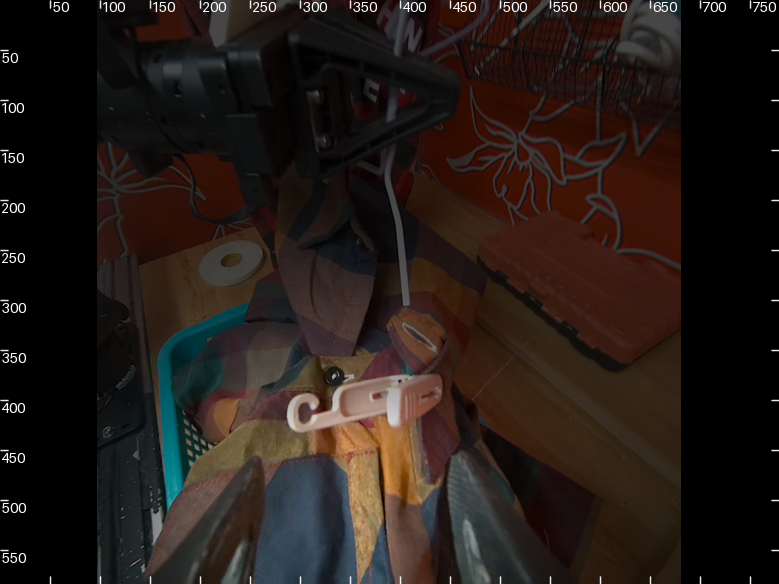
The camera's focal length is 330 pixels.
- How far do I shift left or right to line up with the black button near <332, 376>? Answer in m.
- 0.020 m left
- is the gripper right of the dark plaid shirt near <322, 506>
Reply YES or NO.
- YES
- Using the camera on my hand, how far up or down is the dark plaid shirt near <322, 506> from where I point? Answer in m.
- 0.065 m down
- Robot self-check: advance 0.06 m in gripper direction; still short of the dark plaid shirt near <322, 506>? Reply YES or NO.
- NO
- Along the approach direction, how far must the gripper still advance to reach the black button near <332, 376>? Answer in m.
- Around 0.107 m
